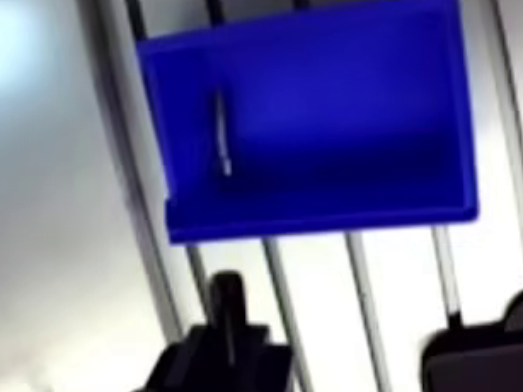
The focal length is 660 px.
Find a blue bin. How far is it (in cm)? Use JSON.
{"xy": [309, 101], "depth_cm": 35.0}
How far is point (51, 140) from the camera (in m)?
0.369
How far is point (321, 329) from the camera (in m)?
0.398
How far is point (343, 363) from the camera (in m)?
0.404
